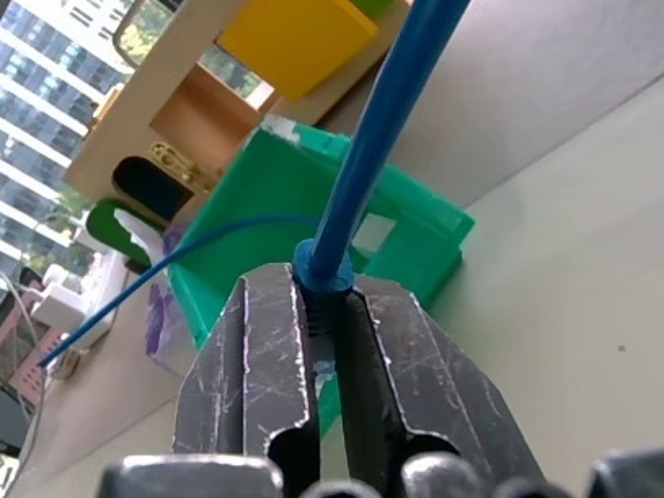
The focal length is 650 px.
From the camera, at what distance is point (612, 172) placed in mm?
244

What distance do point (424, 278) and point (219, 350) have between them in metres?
0.216

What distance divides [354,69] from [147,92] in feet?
0.506

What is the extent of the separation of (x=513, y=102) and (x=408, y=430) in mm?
276

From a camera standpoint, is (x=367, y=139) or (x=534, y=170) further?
(x=534, y=170)

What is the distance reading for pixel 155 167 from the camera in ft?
1.677

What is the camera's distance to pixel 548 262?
24.5 centimetres

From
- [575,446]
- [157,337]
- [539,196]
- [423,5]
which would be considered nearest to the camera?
[423,5]

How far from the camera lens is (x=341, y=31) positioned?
0.440 meters

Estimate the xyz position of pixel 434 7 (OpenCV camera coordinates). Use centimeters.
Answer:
(1.0, -2.4, 6.6)

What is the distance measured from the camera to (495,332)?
249mm

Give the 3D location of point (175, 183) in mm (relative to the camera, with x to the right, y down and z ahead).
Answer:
(-130, -54, 523)

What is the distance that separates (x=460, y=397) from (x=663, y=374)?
0.486 ft

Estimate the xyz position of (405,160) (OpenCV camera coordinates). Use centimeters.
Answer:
(4.1, -5.0, 37.5)

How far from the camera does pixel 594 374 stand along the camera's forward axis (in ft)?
0.681

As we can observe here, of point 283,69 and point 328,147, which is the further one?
point 283,69

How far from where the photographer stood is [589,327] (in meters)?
0.218

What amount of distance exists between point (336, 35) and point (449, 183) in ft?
0.574

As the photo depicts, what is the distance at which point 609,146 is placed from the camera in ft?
0.826

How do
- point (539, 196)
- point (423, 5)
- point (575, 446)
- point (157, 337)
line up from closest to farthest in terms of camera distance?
point (423, 5), point (575, 446), point (539, 196), point (157, 337)

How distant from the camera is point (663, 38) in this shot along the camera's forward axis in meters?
0.260

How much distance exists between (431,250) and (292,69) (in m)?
0.239
